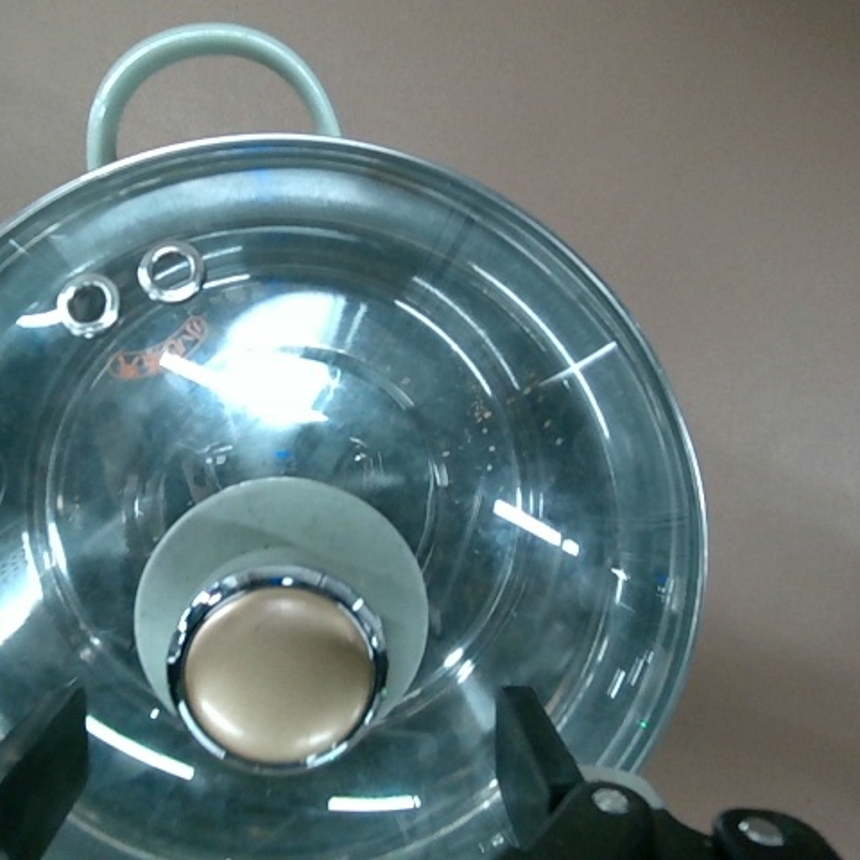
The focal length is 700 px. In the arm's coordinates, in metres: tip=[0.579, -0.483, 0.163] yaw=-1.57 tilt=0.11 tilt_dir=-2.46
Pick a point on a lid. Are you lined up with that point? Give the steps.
Lid: at (217, 318)
Where the gripper would land: (293, 700)
Offset right in the picture ~ -0.019 m
Offset up in the picture ~ 0.089 m
Picture right, in the arm's axes = (cos(yaw), sin(yaw)) = (cos(-1.57), sin(-1.57)) = (0.001, -1.000)
Picture up, in the arm's axes = (-sin(yaw), cos(yaw)) = (1.000, 0.001)
Move = offset right * picture right + offset up * picture up = -0.019 * (0.001, -1.000) + 0.089 * (1.000, 0.001) = (0.089, 0.019) m
Goal = tip + move = (0.579, -0.483) + (0.089, 0.019) = (0.668, -0.464) m
Distance to move = sqrt(0.089**2 + 0.019**2) = 0.091 m
Lined up (within 0.02 m)? 0.091 >= 0.02, so no
